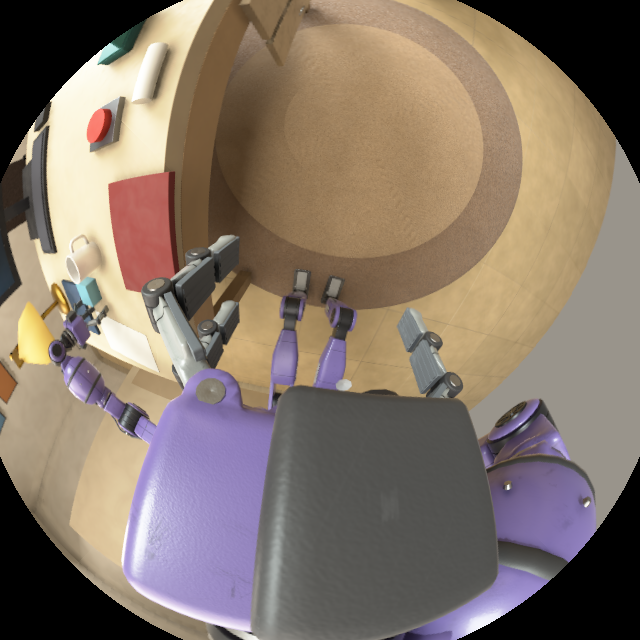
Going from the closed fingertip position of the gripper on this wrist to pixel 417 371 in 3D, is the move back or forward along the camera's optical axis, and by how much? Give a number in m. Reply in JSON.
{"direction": "back", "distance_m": 0.030}

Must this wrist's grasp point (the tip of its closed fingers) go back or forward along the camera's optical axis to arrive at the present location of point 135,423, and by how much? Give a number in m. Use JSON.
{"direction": "forward", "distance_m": 0.246}

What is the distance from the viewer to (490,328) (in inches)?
56.20

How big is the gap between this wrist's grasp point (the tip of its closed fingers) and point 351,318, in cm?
67.4

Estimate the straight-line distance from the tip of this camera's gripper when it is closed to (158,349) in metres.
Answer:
0.683

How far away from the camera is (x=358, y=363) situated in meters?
1.724

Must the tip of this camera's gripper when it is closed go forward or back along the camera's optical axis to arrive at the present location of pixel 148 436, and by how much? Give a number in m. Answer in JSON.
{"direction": "forward", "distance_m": 0.221}

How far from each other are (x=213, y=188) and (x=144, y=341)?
2.823 ft

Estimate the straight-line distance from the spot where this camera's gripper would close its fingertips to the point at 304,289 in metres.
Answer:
1.104

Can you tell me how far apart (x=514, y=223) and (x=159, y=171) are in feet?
5.756

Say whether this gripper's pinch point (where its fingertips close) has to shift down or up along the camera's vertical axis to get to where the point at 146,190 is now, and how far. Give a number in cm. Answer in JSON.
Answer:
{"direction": "up", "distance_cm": 22.7}

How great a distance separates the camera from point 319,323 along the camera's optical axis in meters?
1.466

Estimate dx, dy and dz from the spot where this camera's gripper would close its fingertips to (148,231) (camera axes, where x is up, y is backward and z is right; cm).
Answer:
(16.2, -14.1, -34.6)

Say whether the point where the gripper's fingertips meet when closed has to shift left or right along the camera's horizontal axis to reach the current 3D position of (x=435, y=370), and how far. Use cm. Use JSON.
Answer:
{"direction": "right", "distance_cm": 6.4}

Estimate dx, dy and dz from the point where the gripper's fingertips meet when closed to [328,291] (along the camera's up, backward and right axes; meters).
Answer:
(0.156, -1.094, 0.048)

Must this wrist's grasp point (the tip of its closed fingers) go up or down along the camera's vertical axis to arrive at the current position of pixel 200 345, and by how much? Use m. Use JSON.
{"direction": "down", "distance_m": 0.022}

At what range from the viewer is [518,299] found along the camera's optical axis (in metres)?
1.216

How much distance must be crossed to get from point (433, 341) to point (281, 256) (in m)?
1.125

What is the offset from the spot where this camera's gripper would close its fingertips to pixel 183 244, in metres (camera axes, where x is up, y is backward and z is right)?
(0.163, -0.246, -0.324)

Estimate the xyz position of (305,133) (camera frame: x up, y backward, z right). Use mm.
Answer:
(878, -710, -68)
